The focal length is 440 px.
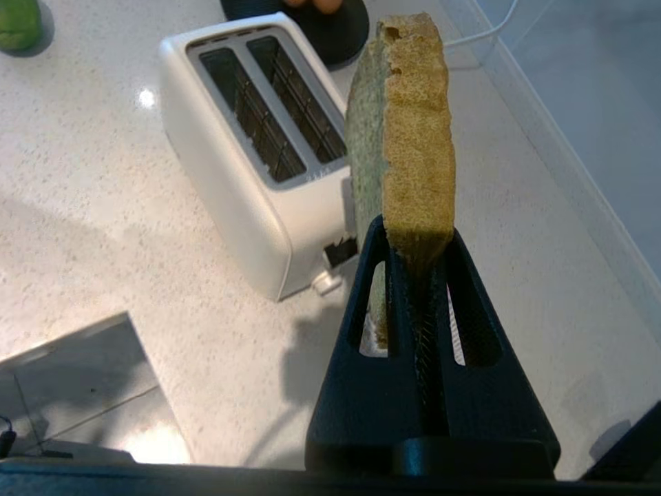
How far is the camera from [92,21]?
538 mm

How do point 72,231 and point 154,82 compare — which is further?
point 154,82

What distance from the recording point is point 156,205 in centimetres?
48.3

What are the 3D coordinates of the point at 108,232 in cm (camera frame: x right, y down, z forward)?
(-22.0, -1.5, 46.2)

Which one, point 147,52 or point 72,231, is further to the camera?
point 147,52

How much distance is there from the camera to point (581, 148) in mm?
600

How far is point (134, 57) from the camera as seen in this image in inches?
21.09

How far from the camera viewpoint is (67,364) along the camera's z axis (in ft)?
1.409

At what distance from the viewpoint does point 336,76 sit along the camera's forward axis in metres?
0.603

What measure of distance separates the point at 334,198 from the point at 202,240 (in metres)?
0.195

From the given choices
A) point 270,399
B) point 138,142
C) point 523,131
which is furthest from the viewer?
point 523,131

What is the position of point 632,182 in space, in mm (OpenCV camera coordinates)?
(403, -87, 555)

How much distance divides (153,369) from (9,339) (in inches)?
4.74

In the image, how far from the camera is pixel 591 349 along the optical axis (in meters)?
0.556

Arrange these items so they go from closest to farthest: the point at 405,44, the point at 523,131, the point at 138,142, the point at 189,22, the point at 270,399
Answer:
the point at 405,44, the point at 270,399, the point at 138,142, the point at 189,22, the point at 523,131

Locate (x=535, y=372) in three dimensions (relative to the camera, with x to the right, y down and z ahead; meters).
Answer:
(0.253, 0.153, 0.524)

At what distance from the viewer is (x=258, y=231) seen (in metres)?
0.348

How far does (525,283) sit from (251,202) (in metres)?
0.398

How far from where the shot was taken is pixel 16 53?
501 mm

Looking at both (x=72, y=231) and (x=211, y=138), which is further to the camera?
(x=72, y=231)

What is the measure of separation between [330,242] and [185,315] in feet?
0.615

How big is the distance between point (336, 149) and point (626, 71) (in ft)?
1.350

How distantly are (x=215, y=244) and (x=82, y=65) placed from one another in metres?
0.254
